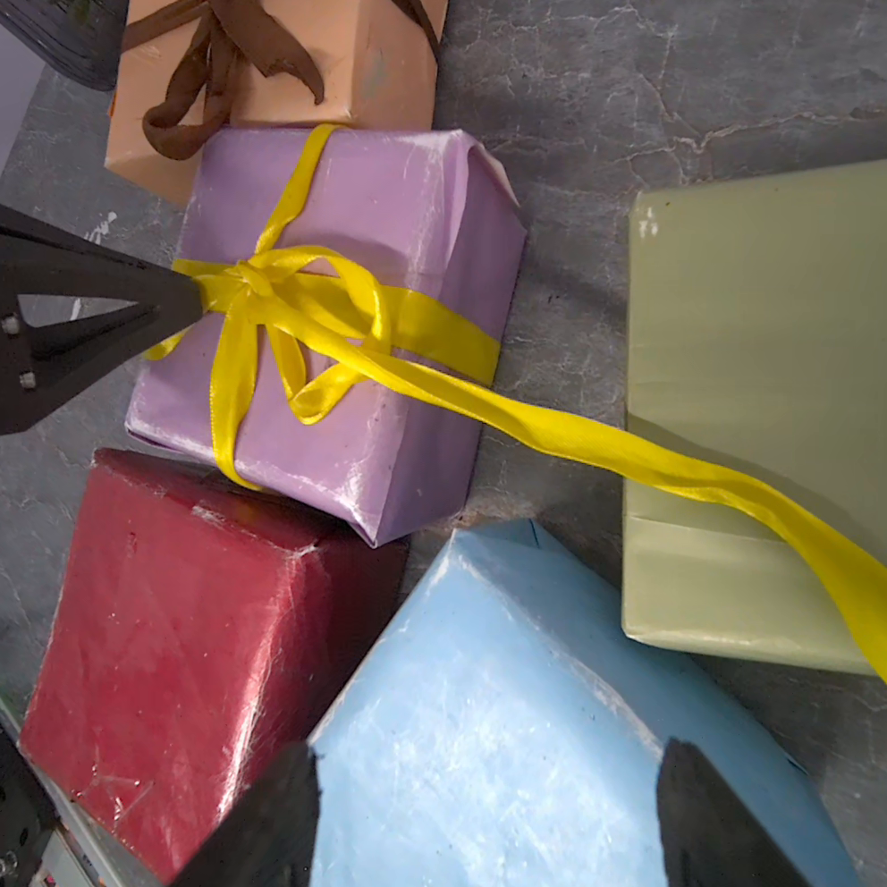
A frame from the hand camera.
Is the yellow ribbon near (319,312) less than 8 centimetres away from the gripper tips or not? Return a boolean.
False

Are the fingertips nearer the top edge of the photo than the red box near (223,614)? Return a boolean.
False

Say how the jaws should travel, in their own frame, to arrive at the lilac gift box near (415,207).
2.5 centimetres left, 6.2 centimetres up, 15.8 centimetres forward

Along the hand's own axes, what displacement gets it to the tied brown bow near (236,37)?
11.4 centimetres left, 11.9 centimetres up, 25.7 centimetres forward

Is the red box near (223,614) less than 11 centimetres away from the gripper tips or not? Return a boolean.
False

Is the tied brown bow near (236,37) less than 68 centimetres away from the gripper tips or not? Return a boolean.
True

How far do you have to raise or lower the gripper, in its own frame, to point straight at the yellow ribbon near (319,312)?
3.0 centimetres up

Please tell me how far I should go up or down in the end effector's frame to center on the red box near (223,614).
6.9 centimetres down

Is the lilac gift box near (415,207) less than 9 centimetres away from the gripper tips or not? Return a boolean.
False

